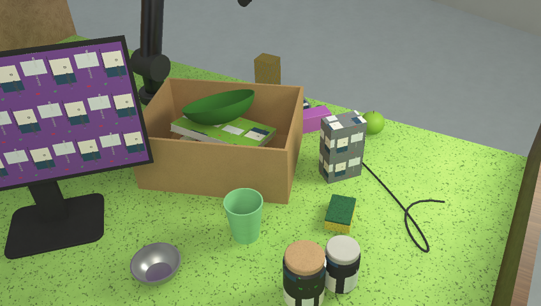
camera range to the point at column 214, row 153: 43.9 inches
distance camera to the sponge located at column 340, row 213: 43.2 inches
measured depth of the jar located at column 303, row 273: 33.7 inches
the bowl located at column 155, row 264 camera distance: 40.6 inches
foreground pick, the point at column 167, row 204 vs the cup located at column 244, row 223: the cup located at column 244, row 223
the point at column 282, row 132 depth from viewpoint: 55.3 inches
